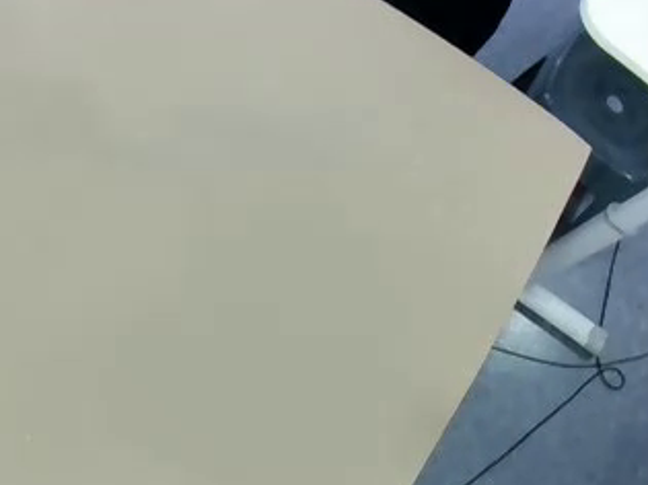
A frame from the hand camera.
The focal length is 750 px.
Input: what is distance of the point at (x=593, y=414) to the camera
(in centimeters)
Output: 157.4 centimeters
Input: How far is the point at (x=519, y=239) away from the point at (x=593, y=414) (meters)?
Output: 1.091 meters
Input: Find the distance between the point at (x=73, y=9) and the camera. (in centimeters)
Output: 63.0 centimeters
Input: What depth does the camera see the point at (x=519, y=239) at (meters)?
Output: 0.649 meters
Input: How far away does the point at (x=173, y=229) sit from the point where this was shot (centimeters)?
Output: 58.8 centimeters
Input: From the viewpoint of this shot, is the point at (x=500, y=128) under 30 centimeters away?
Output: no
